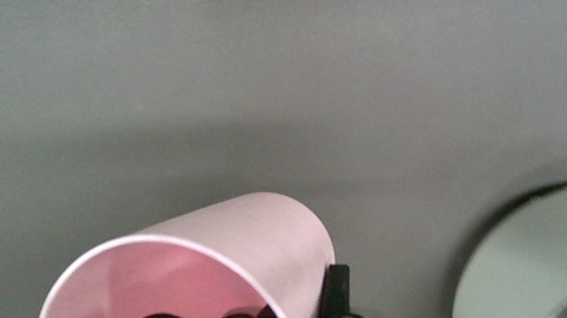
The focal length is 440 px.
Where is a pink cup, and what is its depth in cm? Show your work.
Position in the image: (250, 251)
Edge pixels: (63, 272), (316, 310)
Size in the image = √((316 − 63)² + (310 − 272)²) = 256 px
Real size ≈ 7.7 cm
Distance = focal length × real size ÷ size in the image = 440 × 7.7 ÷ 256 = 13.2 cm
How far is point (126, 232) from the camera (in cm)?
38.4
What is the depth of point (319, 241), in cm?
17.8
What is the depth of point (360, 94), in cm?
36.3
